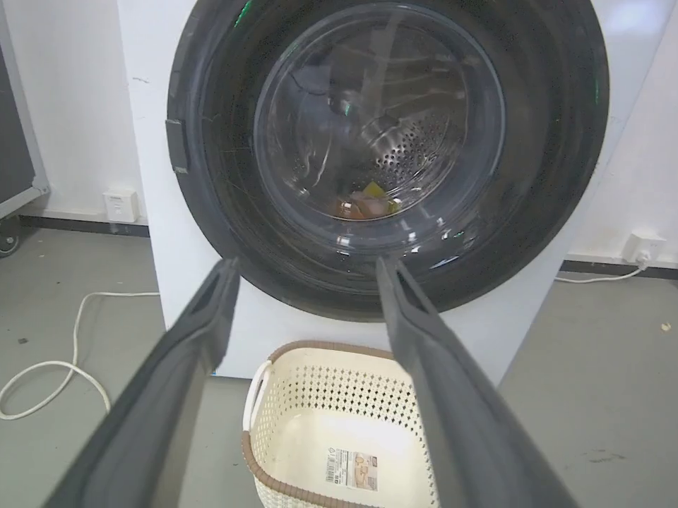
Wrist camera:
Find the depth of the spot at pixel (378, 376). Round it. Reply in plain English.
The spot at pixel (378, 376) is at a depth of 0.60 meters.
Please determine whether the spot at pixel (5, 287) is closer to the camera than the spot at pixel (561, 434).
No.
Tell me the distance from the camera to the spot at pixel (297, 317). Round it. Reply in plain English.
The z-distance from the camera to the spot at pixel (297, 317) is 0.57 meters.
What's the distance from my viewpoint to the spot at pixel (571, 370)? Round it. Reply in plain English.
The spot at pixel (571, 370) is at a depth of 0.81 meters.
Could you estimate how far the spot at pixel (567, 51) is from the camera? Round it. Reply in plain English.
From where the picture was taken, the spot at pixel (567, 51) is about 0.35 meters away.
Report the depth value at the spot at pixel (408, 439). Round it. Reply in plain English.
In camera coordinates, the spot at pixel (408, 439) has a depth of 0.61 meters.
